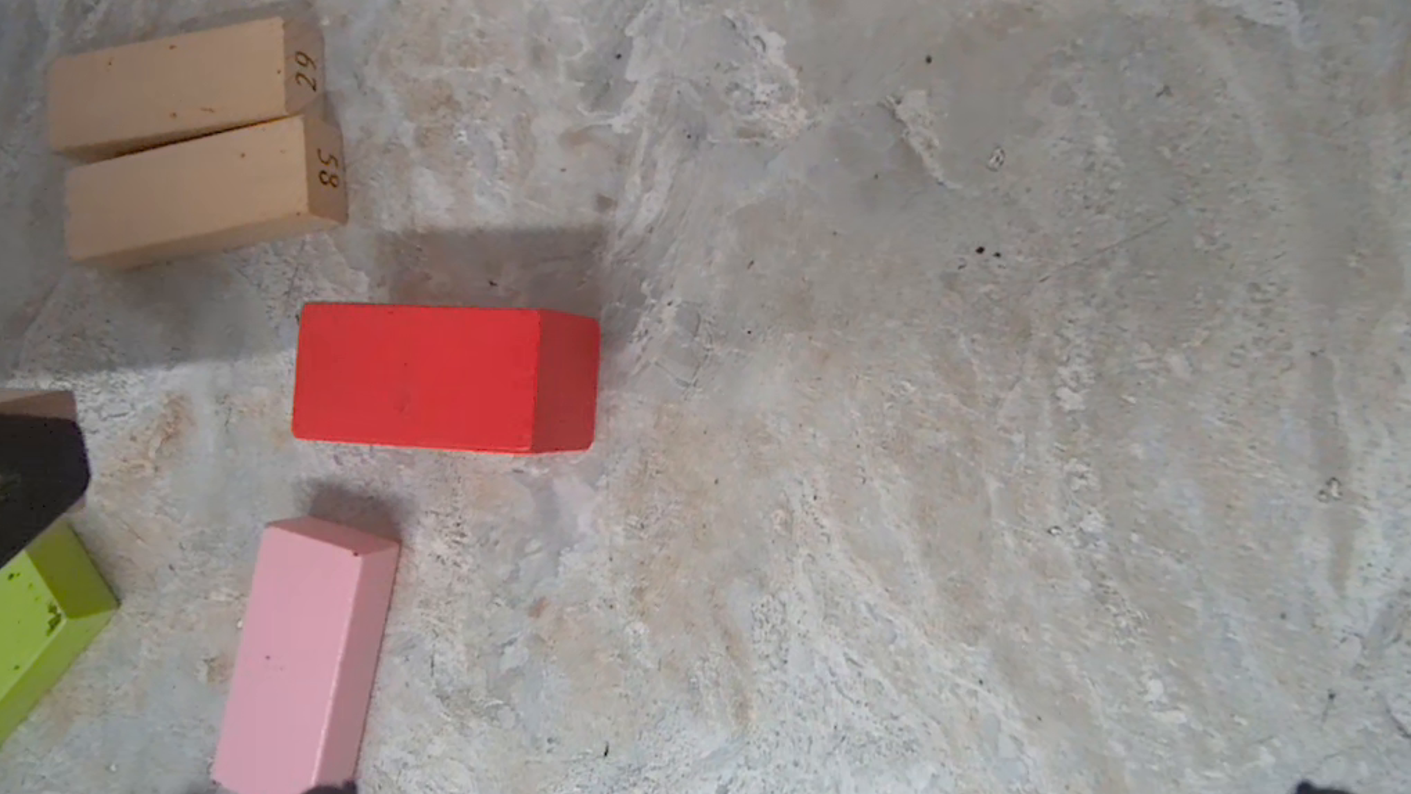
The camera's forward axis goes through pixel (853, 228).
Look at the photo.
Tell me the coordinates of the tan bar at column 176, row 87 in the camera's frame of reference, where the axes are x right, y down, z forward, in centimeters.
(-16.9, -5.3, 24.5)
